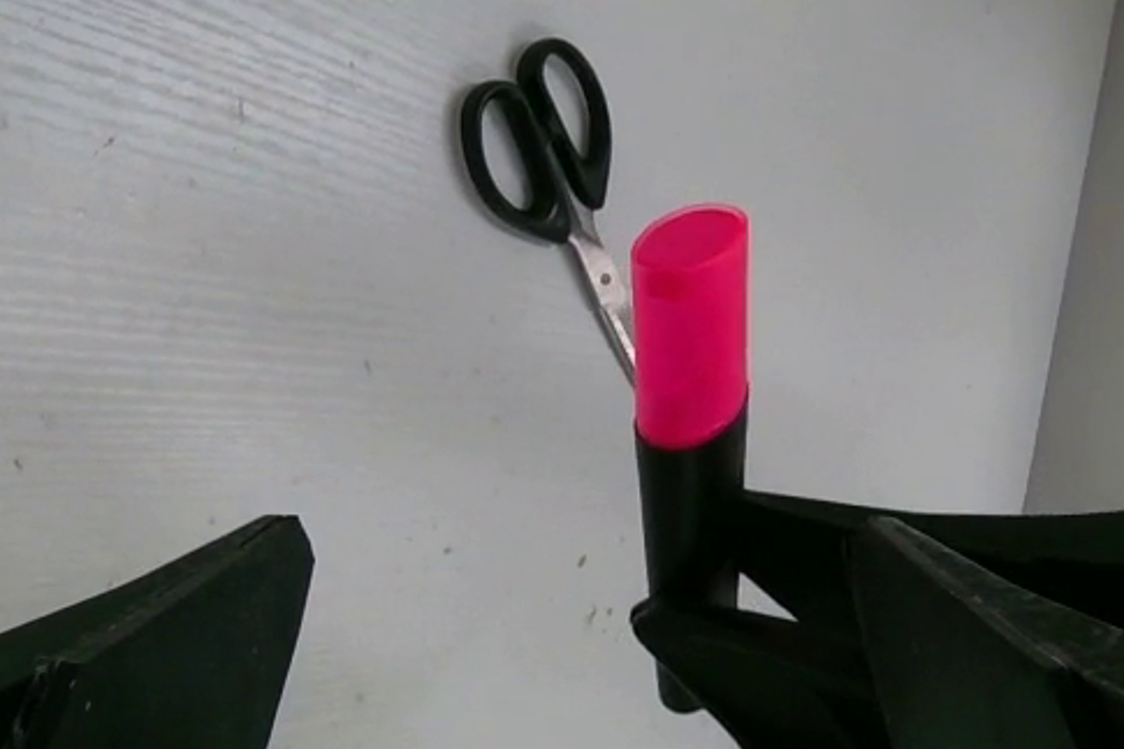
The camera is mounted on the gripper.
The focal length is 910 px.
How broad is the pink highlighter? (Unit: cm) ~1.8 centimetres
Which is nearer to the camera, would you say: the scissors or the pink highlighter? the pink highlighter
